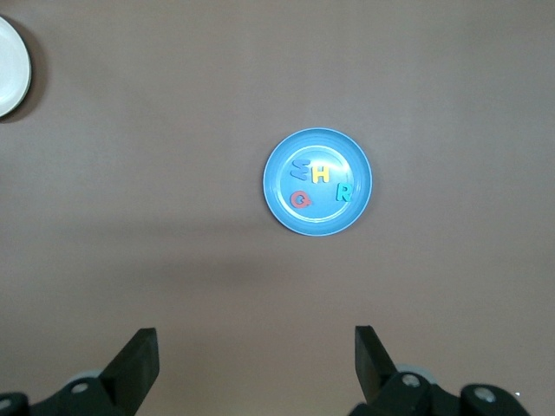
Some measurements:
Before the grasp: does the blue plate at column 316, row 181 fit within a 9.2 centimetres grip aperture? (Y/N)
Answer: N
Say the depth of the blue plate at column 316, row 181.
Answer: 62.8 centimetres
